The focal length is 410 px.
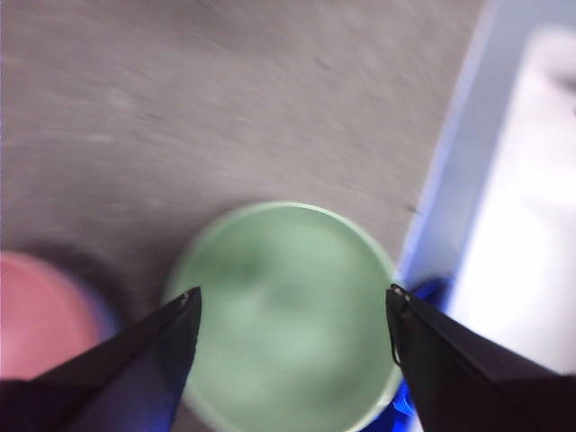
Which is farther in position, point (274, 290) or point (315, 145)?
point (315, 145)

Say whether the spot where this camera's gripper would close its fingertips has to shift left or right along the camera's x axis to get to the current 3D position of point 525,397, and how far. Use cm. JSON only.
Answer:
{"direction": "right", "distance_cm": 3.8}

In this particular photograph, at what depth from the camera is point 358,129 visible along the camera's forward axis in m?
0.369

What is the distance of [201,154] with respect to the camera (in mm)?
375

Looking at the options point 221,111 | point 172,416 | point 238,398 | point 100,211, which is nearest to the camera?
point 172,416

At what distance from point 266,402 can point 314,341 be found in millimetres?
55

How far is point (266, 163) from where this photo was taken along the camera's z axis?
1.203ft

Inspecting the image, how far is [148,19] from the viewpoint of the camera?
429 mm

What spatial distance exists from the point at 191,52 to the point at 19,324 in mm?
287

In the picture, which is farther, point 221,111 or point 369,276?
point 221,111

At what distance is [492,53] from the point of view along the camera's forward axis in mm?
380

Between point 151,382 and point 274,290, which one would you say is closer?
point 151,382

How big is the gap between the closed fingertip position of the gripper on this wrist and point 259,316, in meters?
0.199

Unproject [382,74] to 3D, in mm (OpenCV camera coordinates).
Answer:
(81, -133, 383)

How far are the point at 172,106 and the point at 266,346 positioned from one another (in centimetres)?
24.0

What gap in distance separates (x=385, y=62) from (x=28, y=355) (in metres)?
0.391

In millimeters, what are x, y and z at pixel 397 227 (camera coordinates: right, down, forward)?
(85, 9, 338)

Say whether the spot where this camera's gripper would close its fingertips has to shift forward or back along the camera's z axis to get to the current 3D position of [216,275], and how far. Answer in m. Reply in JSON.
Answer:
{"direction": "forward", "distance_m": 0.186}

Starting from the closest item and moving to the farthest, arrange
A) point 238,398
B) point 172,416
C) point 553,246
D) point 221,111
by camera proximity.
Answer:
point 172,416 < point 238,398 < point 553,246 < point 221,111

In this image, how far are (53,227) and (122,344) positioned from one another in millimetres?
322

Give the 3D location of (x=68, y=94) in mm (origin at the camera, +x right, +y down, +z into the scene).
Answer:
(-226, -123, 411)

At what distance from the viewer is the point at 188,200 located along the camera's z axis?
36.1cm

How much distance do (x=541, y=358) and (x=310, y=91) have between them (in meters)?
0.290

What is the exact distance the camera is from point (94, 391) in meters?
0.074

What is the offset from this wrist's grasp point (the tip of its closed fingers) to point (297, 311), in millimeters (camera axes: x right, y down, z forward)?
(2, 48, 189)

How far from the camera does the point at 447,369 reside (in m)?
0.092

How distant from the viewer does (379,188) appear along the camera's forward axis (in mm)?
350
